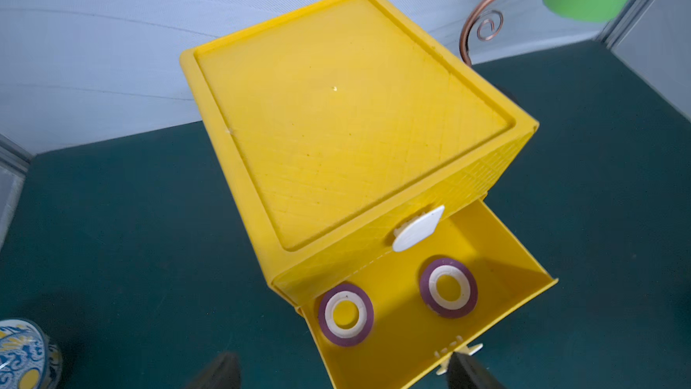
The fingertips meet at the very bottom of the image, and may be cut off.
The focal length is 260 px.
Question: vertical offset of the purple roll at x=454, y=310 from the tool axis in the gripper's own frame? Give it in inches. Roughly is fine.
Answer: The up/down move of the end effector in its own frame that lines it up with the purple roll at x=454, y=310 is 4 in down.

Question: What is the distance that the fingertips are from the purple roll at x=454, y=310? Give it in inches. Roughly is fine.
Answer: Distance from the claw tips to the purple roll at x=454, y=310 is estimated at 7 in.

